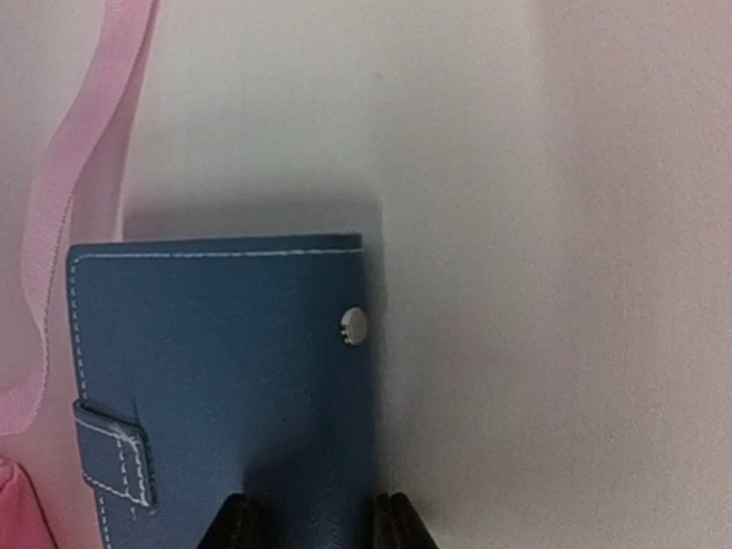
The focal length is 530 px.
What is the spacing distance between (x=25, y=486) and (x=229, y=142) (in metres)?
0.15

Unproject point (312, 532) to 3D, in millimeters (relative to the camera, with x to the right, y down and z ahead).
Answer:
(-9, 45, 86)

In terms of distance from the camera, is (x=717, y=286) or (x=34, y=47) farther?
(x=34, y=47)

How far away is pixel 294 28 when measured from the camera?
0.354 feet

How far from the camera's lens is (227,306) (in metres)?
0.09

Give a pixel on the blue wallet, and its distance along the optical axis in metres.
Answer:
(229,369), 0.091 metres

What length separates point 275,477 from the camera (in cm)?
8.8

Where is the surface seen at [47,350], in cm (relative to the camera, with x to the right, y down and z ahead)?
(-10.2, 2.6, 14.9)

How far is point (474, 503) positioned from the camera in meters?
0.10

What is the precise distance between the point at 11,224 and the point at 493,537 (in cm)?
18.8

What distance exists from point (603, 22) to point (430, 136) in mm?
39

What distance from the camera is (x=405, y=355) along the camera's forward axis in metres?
0.10

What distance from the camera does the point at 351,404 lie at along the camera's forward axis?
8.6 cm

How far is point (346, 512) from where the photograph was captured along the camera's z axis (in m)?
0.09

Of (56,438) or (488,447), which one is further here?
(56,438)

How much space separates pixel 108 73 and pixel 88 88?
11 millimetres

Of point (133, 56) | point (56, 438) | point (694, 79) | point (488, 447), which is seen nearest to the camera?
point (694, 79)

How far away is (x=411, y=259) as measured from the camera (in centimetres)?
9.9
